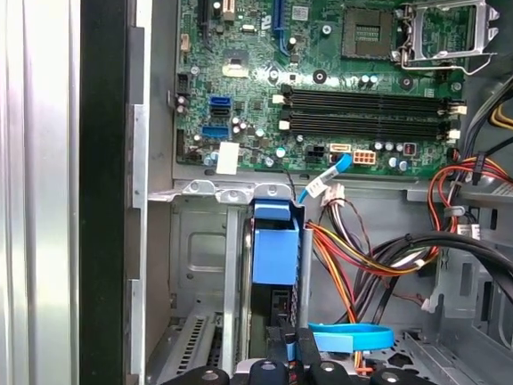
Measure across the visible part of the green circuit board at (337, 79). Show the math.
Real size: about 24.0 cm
Opposite edges: (178, 73), (463, 84)
Size in the image = sqrt((463 - 178)^2 + (84 - 73)^2) = 285 px
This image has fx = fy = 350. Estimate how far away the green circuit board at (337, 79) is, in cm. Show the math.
Distance = focal length * real size / size in the image = 350 * 24.0 / 285 = 29.5 cm
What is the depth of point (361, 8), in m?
0.29
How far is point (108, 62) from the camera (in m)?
0.14
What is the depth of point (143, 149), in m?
0.15
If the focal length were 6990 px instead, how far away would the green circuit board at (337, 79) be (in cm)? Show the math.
Distance = focal length * real size / size in the image = 6990 * 24.0 / 285 = 588.6 cm
